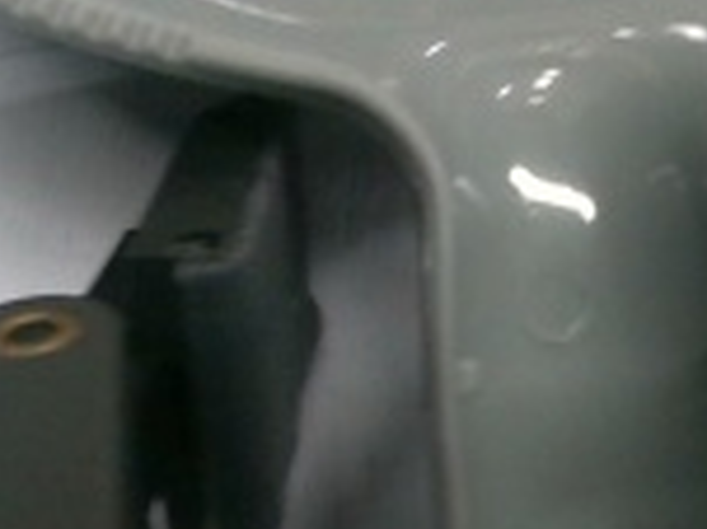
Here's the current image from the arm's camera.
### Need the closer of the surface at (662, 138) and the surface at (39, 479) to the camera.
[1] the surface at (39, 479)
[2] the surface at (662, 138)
1

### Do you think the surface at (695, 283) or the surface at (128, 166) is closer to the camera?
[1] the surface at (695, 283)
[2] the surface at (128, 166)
1

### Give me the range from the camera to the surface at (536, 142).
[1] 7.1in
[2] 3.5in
2

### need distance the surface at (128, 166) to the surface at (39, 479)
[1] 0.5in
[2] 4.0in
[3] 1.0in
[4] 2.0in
4

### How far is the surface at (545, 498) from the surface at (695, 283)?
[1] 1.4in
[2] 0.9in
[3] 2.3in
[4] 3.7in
2

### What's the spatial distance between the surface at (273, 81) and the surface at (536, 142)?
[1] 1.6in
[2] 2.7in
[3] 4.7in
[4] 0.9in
4

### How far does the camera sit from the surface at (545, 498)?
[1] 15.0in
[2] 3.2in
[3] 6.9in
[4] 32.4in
2

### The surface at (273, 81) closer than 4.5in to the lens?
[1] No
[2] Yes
2

